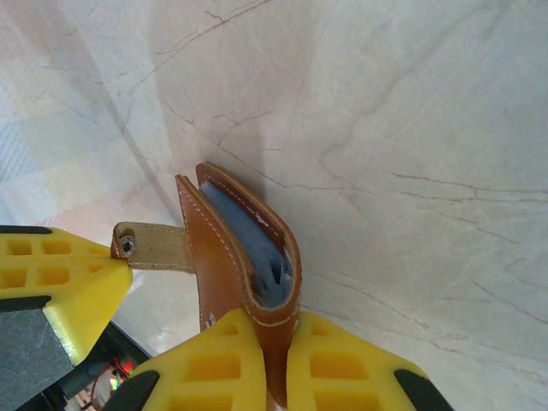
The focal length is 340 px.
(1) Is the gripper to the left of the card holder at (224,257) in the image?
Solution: no
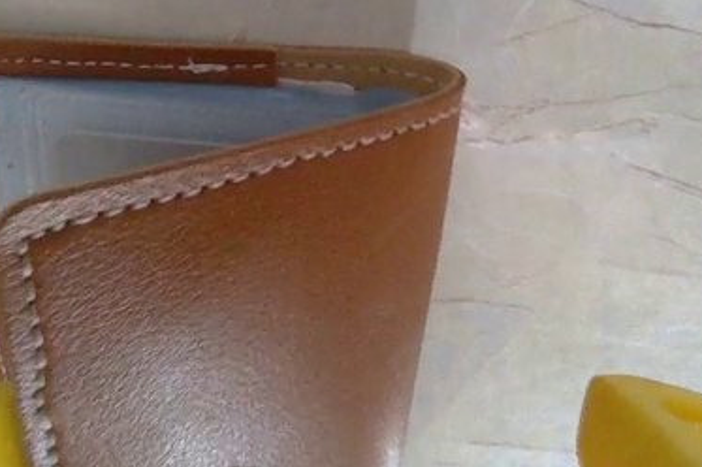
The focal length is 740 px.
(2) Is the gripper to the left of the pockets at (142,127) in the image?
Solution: no
